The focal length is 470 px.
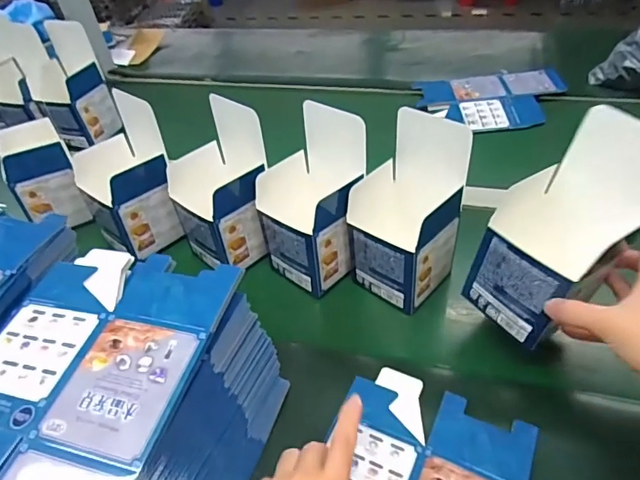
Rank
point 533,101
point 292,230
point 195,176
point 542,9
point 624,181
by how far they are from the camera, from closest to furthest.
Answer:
point 624,181 < point 292,230 < point 195,176 < point 533,101 < point 542,9

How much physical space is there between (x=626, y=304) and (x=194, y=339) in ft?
0.99

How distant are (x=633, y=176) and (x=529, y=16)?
254.6 cm

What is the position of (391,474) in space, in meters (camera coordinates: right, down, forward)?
(0.058, 0.189, 0.381)

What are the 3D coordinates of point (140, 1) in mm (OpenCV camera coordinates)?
(-906, -1202, 2381)

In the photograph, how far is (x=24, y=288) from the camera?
0.38m

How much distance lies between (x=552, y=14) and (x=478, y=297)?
8.281 feet

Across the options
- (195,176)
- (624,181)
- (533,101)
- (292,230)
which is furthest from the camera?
(533,101)

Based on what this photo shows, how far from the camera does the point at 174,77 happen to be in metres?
0.92

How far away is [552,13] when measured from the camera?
240.2 centimetres

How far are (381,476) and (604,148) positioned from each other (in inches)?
12.47

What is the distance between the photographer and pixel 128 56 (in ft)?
3.29

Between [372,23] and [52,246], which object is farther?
[372,23]

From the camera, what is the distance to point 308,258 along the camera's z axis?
0.49 meters

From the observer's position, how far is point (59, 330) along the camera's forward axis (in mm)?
334

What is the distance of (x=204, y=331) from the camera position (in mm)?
317

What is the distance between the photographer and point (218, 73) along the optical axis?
961mm

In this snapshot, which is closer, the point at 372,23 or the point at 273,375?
the point at 273,375

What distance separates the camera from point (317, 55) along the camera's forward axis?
37.14 inches

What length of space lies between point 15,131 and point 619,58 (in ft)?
2.90

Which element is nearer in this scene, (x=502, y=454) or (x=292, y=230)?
(x=502, y=454)

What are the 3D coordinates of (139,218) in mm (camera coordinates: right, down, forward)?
(-211, -25, 552)

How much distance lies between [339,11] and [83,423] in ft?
8.52
